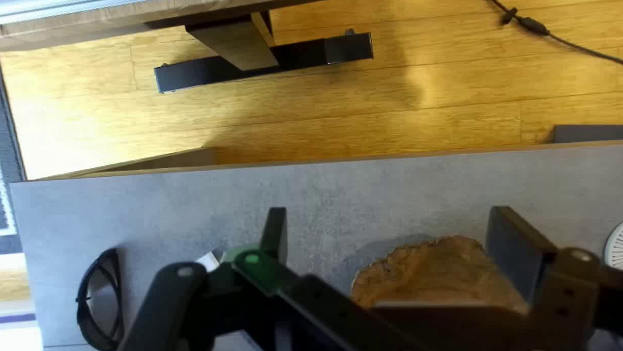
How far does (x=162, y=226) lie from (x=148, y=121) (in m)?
0.904

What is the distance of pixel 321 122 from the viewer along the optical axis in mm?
1255

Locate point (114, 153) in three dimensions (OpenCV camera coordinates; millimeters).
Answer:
(-676, -75, 1293)

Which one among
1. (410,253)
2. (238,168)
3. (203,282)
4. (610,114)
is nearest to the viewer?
(203,282)

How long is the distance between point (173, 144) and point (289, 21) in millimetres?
565

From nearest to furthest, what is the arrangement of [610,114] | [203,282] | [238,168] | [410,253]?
[203,282], [410,253], [238,168], [610,114]

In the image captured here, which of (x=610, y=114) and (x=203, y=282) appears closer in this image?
(x=203, y=282)

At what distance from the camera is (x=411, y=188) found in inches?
18.36

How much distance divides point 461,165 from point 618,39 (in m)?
1.148

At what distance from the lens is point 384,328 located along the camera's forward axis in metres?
0.076

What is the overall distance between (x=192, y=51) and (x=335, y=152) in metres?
0.577

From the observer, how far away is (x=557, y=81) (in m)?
1.201

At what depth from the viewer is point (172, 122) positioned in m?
1.271

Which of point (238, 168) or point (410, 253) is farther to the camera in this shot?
point (238, 168)

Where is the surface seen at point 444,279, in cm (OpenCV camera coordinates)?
(16.4, 12.9, 45.6)

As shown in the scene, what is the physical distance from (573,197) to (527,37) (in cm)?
93.5

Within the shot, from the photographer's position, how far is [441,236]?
47.2 cm

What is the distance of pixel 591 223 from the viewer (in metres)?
0.460

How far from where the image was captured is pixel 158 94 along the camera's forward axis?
1261 millimetres

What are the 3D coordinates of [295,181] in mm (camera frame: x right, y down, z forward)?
(-20, 7, 472)

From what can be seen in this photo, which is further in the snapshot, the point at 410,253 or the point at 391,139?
the point at 391,139

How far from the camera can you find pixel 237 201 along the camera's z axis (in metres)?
0.477

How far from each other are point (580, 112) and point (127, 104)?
4.929 ft
